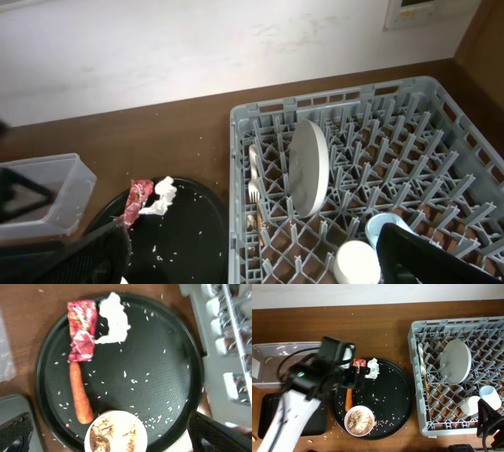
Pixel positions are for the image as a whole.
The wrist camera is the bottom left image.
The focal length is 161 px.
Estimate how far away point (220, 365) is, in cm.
33.1
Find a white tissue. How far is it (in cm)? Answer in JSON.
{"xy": [113, 318], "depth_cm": 32.7}
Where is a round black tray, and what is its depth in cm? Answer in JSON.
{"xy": [165, 373], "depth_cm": 36.9}
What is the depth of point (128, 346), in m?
0.357
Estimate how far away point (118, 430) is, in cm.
32.4
